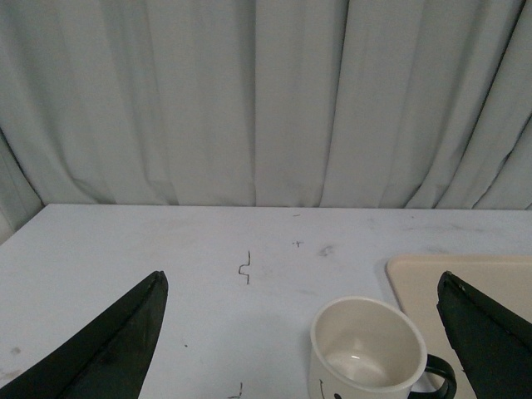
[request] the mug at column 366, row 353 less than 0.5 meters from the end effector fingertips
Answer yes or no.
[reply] Yes.
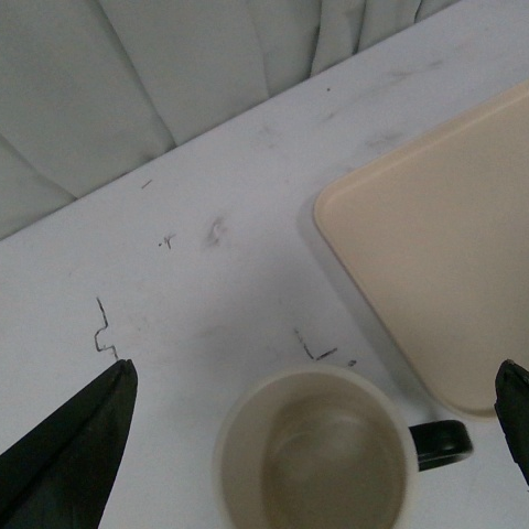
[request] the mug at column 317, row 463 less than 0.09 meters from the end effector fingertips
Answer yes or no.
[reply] No.
